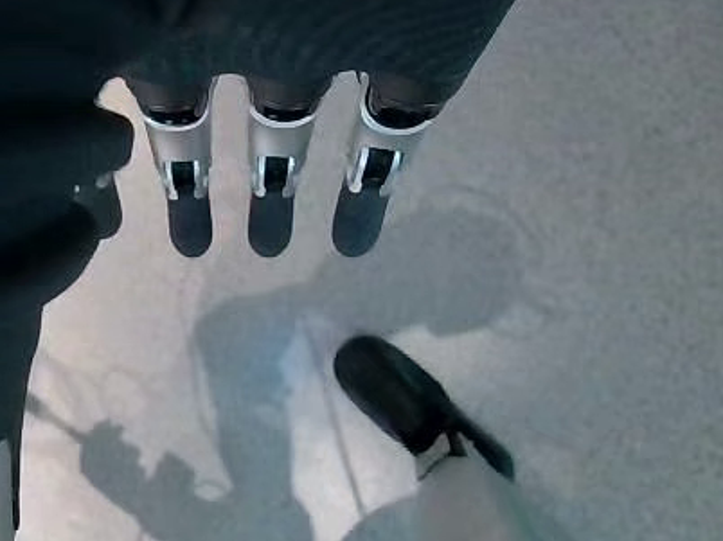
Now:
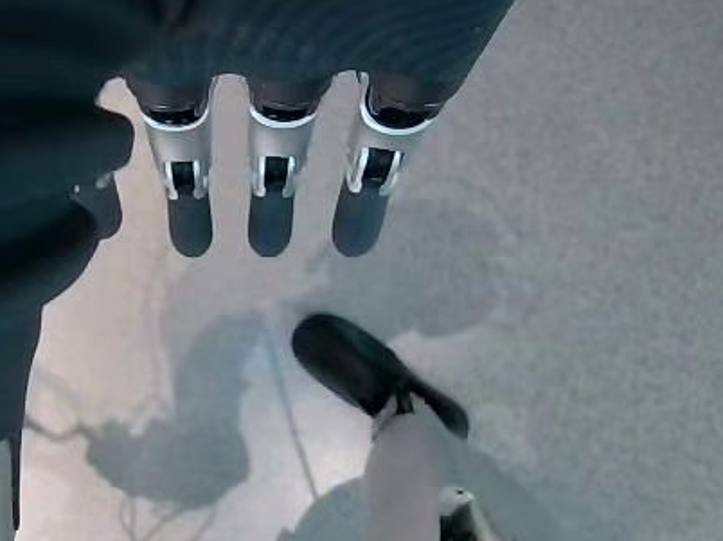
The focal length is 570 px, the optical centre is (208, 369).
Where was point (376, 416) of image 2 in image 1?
[421, 453]
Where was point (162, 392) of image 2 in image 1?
[188, 402]
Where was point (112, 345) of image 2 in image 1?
[141, 348]
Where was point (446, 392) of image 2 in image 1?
[492, 435]
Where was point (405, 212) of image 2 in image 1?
[467, 241]
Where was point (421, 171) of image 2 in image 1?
[489, 199]
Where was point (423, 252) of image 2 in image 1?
[482, 284]
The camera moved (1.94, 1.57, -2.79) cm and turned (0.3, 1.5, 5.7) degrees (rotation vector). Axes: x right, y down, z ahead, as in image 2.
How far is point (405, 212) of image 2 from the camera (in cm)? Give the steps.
Same point in image 1: (467, 241)
Lens distortion: small
Corrected for the turn = (467, 241) rotated by (-0.3, -1.5, -5.7) degrees = (435, 221)
Shift in x = 435 - 405 = 30 px
Pixels from centre = 435 - 208 = 227 px
Depth = (focal length * move right - pixels from centre * move ahead) / shift = (570 * 1.94 - 227 * (-2.79)) / 30 = (1105.8 - (-633.33)) / 30 = 1739.13 / 30 = 58.0 cm
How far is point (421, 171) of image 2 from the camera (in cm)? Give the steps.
Same point in image 1: (489, 199)
Lens distortion: small
Corrected for the turn = (489, 199) rotated by (-0.3, -1.5, -5.7) degrees = (452, 178)
Shift in x = 452 - 421 = 31 px
Pixels from centre = 452 - 208 = 244 px
Depth = (focal length * move right - pixels from centre * move ahead) / shift = (570 * 1.94 - 244 * (-2.79)) / 31 = (1105.8 - (-680.76)) / 31 = 1786.56 / 31 = 57.6 cm
